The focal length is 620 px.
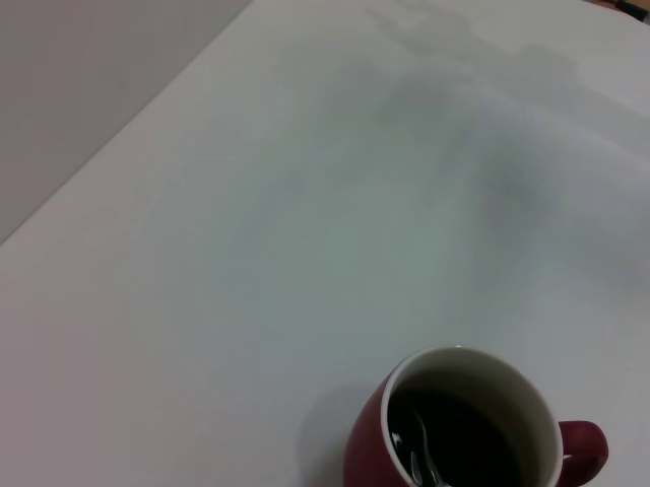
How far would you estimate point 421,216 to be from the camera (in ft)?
1.505

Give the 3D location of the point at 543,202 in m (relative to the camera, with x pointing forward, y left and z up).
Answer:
(0.482, -0.175, 0.034)

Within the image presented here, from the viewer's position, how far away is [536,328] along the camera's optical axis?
40.7 centimetres

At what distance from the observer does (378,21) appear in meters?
0.619

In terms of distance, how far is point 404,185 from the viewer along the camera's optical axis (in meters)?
0.478

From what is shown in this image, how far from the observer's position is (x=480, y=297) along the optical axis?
417 millimetres

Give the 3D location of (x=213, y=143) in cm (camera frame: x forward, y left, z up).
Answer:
(48.4, 8.2, 8.0)

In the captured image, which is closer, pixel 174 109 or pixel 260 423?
pixel 260 423

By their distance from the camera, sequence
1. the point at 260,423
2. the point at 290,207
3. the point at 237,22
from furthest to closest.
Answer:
the point at 237,22 > the point at 290,207 > the point at 260,423

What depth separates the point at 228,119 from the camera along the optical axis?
0.504 meters

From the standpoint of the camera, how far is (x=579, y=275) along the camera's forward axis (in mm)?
440

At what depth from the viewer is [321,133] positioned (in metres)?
0.505

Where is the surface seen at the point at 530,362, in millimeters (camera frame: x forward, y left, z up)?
(390, -133, -73)

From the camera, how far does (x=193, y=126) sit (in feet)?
1.621

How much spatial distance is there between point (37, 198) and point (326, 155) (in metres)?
0.211

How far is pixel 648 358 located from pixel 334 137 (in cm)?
27.6

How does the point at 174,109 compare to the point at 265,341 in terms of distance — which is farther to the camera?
the point at 174,109

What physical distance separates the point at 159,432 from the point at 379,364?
132mm

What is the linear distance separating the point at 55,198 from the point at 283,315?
0.182m

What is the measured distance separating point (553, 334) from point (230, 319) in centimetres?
20.9

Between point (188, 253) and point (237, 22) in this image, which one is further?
point (237, 22)

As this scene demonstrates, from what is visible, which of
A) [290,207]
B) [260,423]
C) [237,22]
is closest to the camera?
[260,423]

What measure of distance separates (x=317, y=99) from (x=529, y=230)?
20.7cm
